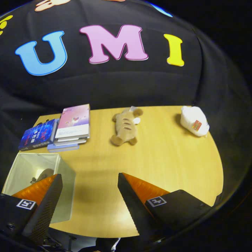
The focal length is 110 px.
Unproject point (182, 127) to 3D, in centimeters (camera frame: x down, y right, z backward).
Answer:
(0.6, 31.8, -58.7)

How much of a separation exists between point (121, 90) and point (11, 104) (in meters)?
0.92

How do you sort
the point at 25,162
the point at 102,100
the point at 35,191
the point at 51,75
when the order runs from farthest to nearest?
the point at 102,100, the point at 51,75, the point at 25,162, the point at 35,191

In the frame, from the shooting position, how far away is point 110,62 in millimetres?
563

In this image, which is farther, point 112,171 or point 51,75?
point 51,75

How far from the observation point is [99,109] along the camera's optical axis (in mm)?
798

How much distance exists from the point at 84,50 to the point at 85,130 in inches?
20.32

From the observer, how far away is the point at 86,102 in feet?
2.43

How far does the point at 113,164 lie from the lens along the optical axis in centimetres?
44.8

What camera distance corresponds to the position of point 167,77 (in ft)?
2.25

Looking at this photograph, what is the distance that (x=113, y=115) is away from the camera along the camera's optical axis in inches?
27.27

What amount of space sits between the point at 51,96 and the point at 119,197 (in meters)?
0.80

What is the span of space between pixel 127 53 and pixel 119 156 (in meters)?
0.63

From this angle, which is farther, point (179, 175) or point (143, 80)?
point (143, 80)

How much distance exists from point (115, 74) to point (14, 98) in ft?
2.71

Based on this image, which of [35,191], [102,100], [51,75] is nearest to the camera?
[35,191]

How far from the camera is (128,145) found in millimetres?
522

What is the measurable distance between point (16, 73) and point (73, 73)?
447 mm

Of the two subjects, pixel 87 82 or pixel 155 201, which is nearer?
pixel 155 201

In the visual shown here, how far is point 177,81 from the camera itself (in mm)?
720

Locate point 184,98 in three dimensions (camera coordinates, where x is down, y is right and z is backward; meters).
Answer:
(-0.250, 0.499, -0.831)

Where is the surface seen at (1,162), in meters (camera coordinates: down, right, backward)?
(0.348, -0.960, -0.456)

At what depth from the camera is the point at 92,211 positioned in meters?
0.29
